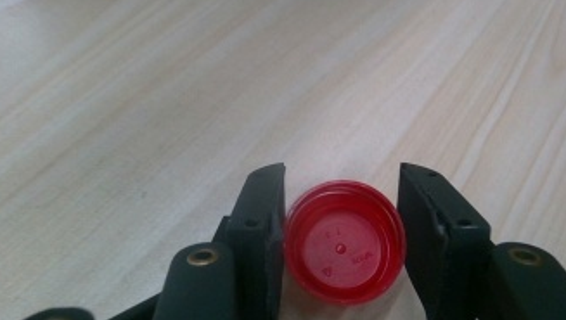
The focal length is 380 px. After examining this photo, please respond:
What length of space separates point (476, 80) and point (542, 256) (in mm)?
110

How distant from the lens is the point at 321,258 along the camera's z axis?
8.8 cm

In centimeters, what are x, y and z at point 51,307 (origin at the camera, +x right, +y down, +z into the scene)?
(-6.4, 4.1, 10.5)

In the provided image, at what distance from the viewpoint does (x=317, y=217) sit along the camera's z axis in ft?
0.300

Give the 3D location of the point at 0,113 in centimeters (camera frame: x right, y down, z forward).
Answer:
(-9.7, -1.6, 13.5)

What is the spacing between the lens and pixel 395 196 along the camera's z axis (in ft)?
0.415

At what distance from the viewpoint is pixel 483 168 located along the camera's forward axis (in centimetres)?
13.4

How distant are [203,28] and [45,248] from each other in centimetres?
10.0

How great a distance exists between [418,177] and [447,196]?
0.035ft

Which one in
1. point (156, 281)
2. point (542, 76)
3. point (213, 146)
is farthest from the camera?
point (542, 76)

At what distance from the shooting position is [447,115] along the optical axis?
0.145 m

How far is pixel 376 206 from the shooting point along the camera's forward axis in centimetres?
9.0

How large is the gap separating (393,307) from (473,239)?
4.9 cm

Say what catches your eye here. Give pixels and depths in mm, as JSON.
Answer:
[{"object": "small red bottle cap", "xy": [341, 243], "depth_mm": 89}]

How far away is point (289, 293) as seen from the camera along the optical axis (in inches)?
4.07

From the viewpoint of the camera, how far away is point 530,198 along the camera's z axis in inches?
5.06

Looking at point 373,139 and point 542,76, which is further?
point 542,76

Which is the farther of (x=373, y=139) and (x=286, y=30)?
(x=286, y=30)
